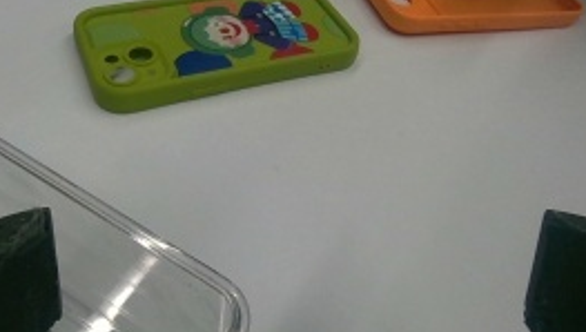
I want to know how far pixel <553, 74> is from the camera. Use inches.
12.4 inches
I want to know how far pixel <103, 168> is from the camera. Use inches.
8.1 inches
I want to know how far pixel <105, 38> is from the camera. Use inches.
9.8 inches
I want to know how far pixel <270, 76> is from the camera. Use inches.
10.2 inches
